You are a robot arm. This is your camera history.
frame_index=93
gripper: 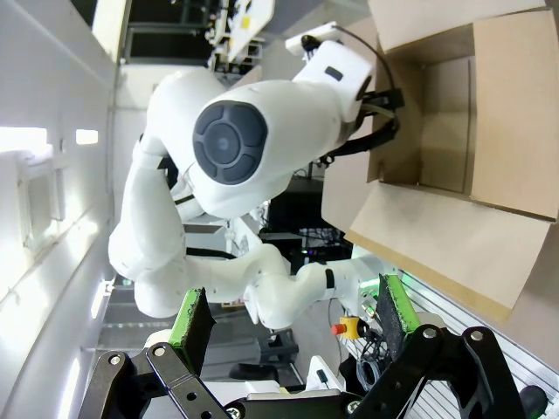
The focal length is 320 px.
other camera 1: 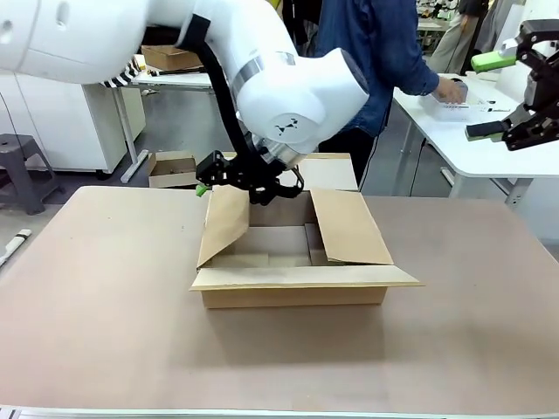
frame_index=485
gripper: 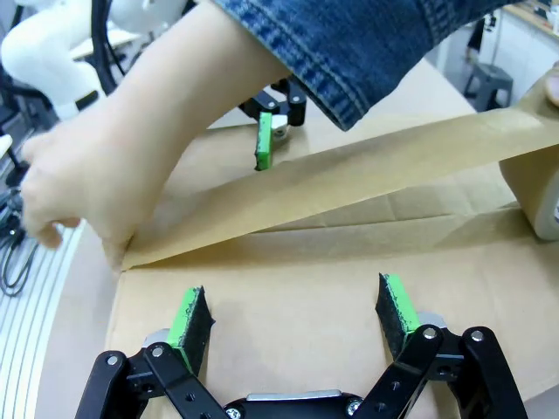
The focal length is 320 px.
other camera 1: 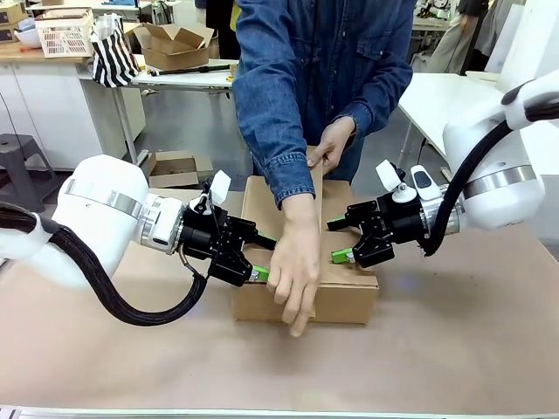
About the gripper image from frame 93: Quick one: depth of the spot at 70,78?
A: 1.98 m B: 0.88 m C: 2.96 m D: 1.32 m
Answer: C: 2.96 m
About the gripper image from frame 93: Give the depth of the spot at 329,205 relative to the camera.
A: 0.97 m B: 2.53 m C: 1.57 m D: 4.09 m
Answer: A: 0.97 m
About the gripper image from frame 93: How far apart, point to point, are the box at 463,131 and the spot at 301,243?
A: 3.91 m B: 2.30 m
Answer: B: 2.30 m
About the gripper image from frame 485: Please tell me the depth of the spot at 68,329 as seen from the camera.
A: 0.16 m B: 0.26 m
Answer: B: 0.26 m
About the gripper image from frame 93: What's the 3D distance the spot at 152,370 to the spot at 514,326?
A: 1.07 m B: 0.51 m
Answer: B: 0.51 m
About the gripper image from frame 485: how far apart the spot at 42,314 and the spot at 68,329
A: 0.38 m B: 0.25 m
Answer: B: 0.25 m
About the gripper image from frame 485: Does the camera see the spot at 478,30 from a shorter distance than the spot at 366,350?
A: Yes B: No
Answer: B: No
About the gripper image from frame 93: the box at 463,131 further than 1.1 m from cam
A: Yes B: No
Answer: B: No
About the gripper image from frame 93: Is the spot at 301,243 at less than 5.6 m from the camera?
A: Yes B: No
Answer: A: Yes
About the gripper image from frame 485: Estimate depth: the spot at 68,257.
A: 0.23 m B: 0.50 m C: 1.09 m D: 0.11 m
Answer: B: 0.50 m
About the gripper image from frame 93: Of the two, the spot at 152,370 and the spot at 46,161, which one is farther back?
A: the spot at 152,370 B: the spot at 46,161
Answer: B: the spot at 46,161
